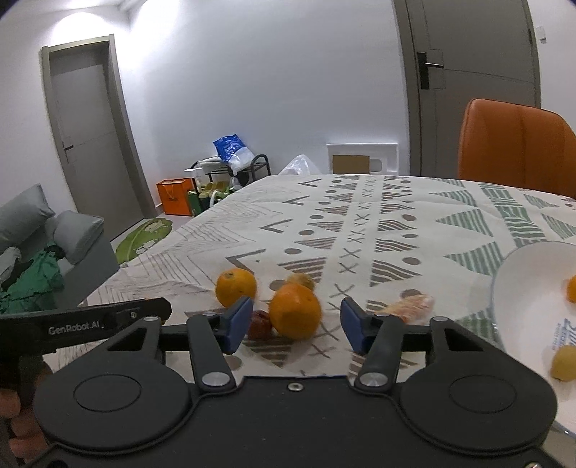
In the real scene, the peeled citrus at x=409, y=306 and the red fruit at x=260, y=324 are separated by 114 millimetres, point to point.
Straight-line distance, the white plate at x=522, y=284 to the spot at pixel x=331, y=334: 171 millimetres.
Measured from the camera, the spot at pixel x=435, y=191 is 388 millimetres away.
Measured from the camera, the peeled citrus at x=409, y=306 is 187 millimetres away.
Taking depth into account, the spot at pixel x=233, y=182 and the spot at pixel x=196, y=151 are 570 millimetres apart.
